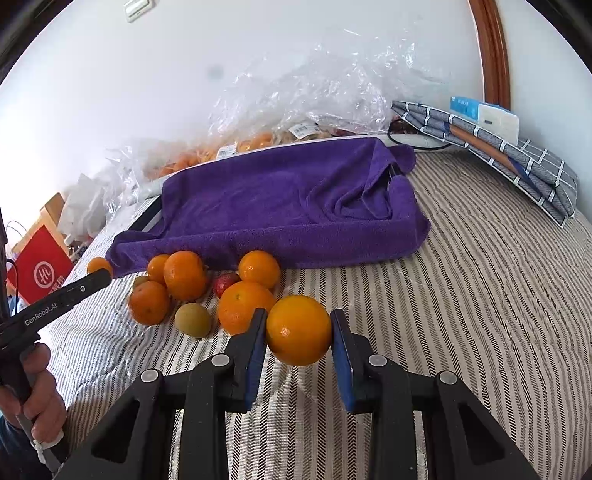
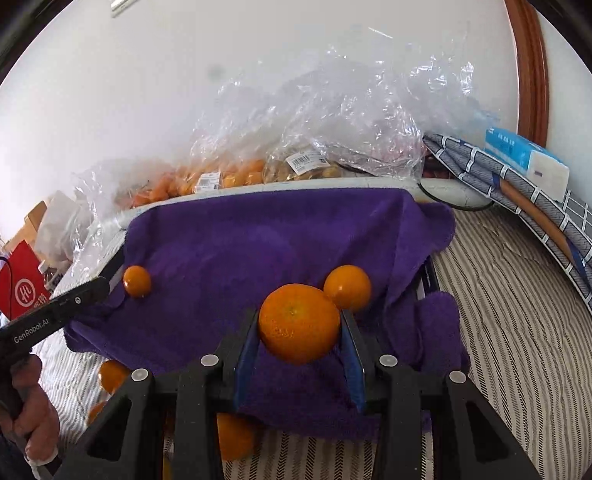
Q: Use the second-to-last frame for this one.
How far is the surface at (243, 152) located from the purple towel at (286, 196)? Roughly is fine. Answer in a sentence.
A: Between the surface at (243, 152) and the purple towel at (286, 196), the distance is 8 inches.
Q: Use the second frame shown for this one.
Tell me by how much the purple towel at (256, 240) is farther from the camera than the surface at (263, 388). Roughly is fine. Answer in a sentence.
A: Relative to the camera, the purple towel at (256, 240) is deeper than the surface at (263, 388) by 5 inches.
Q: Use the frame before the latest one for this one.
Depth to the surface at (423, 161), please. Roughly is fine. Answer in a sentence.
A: The photo places the surface at (423, 161) at a depth of 12 inches.
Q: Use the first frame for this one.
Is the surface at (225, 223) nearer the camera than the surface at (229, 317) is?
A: Nope.
